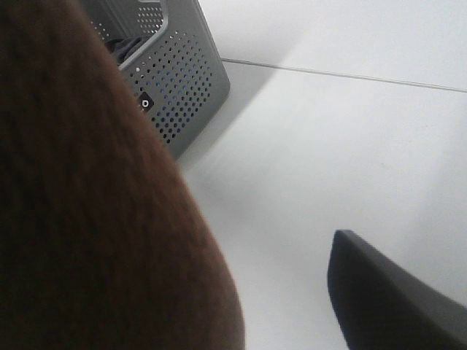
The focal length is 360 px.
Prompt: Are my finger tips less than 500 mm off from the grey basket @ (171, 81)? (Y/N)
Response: Y.

